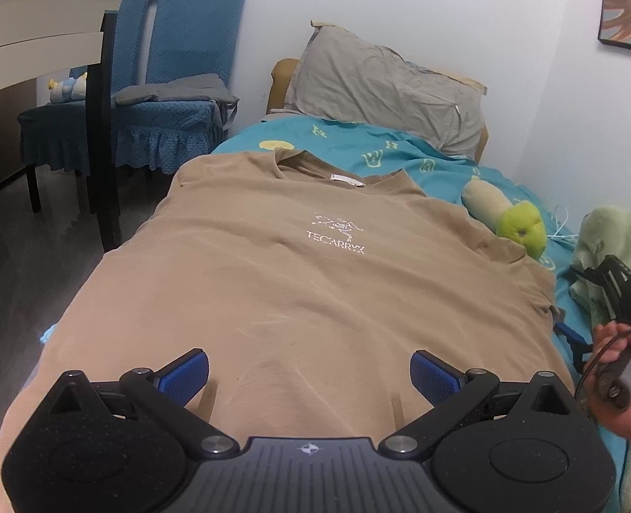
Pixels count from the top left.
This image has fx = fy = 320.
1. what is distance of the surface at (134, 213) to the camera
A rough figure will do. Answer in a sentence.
The surface at (134, 213) is at a depth of 99cm.
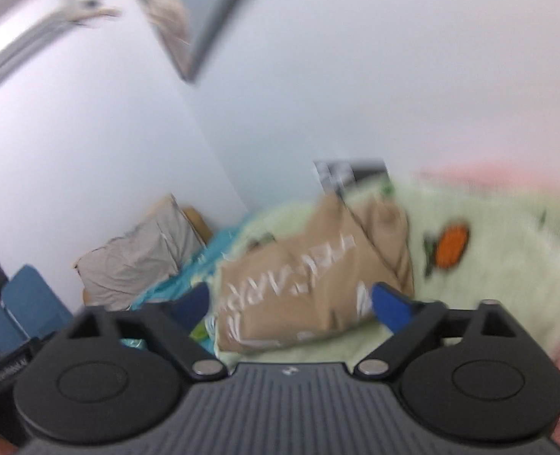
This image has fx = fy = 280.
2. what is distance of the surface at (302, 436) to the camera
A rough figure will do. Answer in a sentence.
The surface at (302, 436) is at a depth of 4cm.
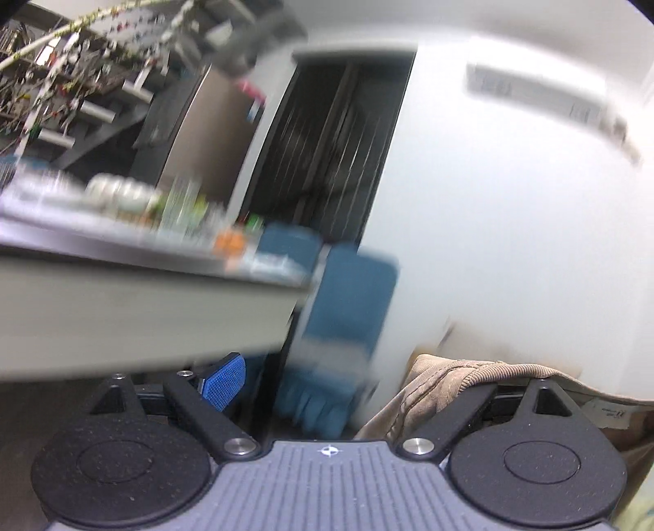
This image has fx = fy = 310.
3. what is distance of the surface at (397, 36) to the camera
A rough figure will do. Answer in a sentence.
The surface at (397, 36) is at a depth of 145cm.
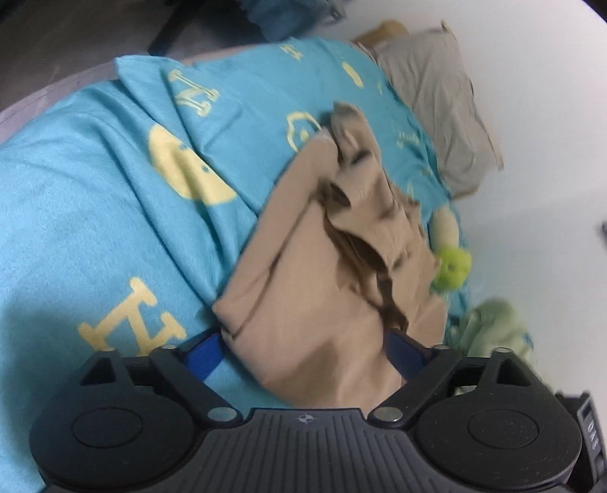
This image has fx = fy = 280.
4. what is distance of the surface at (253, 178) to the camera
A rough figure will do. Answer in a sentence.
The surface at (253, 178) is at a depth of 20cm.
